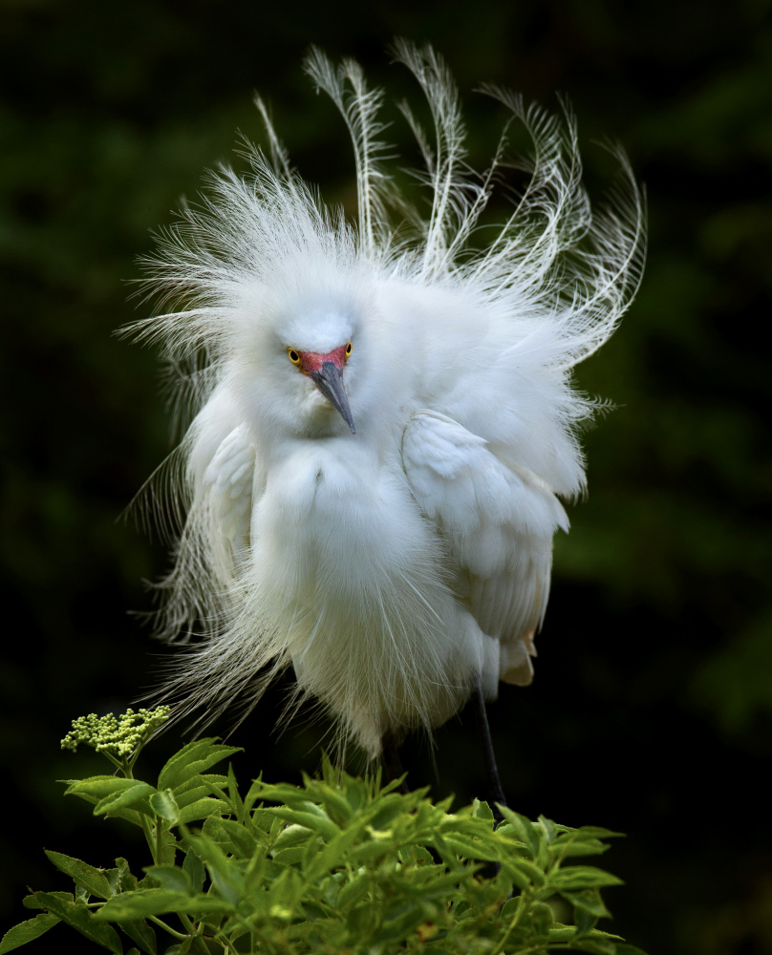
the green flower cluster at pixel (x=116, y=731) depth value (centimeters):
98
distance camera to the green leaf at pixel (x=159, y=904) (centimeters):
89
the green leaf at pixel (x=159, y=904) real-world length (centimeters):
8
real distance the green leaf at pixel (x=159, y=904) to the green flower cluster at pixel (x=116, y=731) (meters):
0.13
